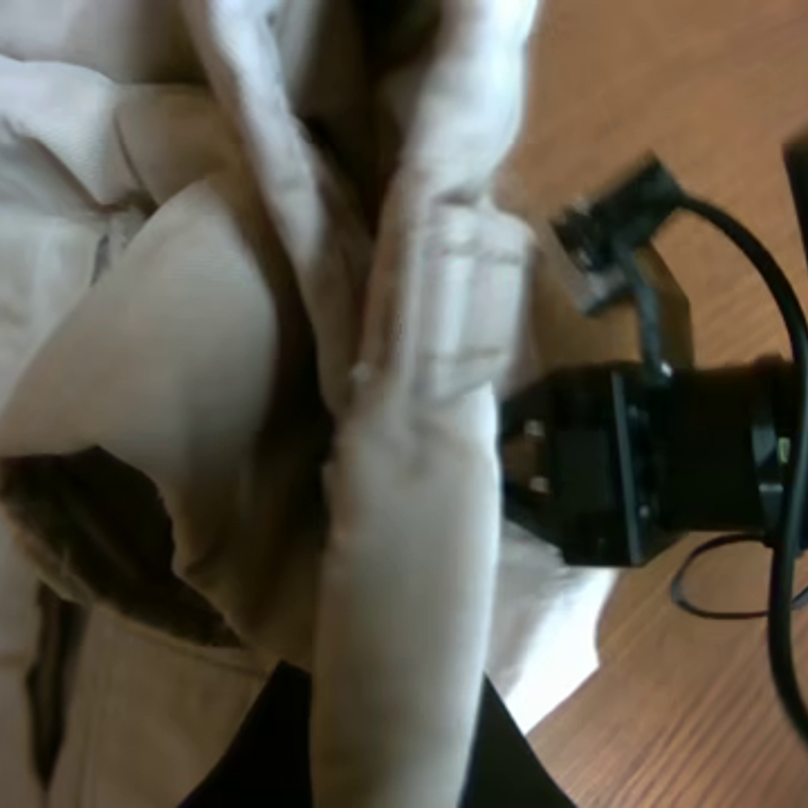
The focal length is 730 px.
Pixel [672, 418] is 10 cm above the table.
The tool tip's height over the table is 19 cm.
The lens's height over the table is 28 cm.
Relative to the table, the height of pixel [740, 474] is 12 cm.
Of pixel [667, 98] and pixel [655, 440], pixel [655, 440] is higher.
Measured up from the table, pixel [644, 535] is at 10 cm.
